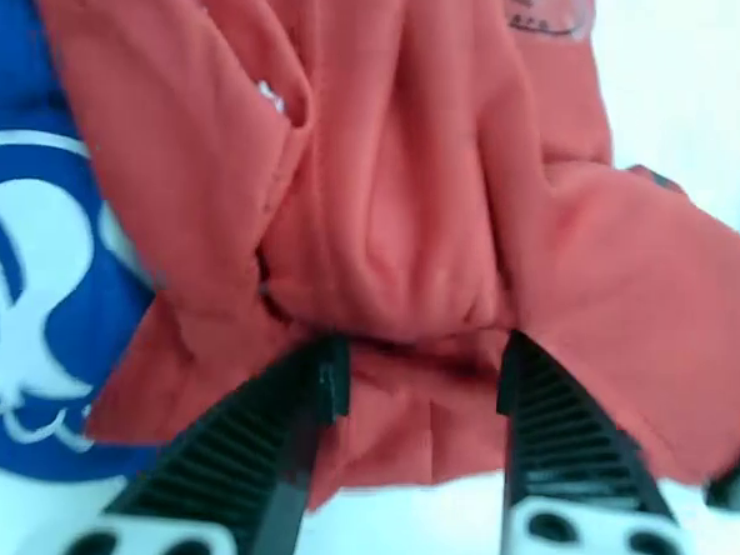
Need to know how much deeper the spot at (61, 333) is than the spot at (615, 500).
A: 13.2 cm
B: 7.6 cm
B
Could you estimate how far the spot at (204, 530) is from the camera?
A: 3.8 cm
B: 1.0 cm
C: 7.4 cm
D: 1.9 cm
C
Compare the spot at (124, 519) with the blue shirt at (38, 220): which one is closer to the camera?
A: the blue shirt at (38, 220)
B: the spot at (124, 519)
B
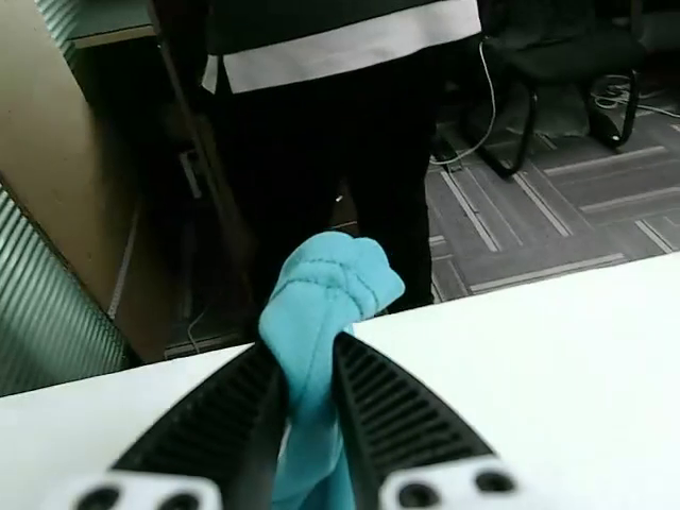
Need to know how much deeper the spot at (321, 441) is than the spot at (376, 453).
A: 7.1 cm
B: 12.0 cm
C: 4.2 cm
C
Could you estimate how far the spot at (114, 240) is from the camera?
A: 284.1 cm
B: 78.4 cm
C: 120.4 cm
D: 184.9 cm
C
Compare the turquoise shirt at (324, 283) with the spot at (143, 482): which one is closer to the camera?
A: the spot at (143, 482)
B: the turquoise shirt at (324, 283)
A
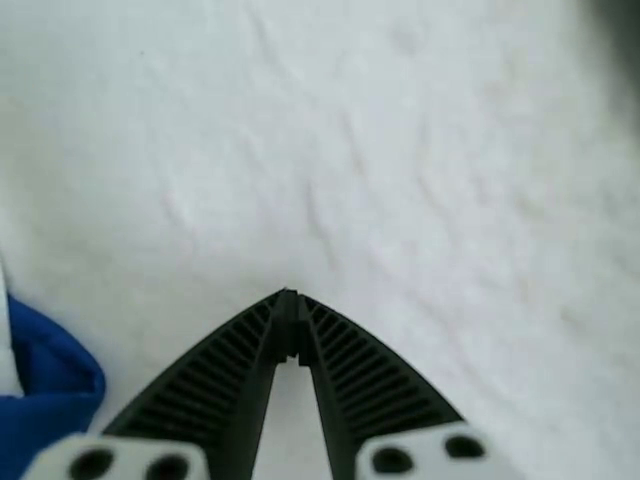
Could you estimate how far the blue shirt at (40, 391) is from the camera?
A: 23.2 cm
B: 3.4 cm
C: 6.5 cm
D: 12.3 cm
D
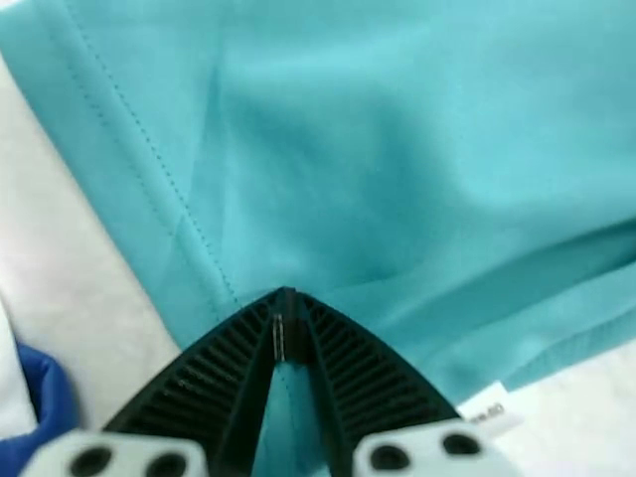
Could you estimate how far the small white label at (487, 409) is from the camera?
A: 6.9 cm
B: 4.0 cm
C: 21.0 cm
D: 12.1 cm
D
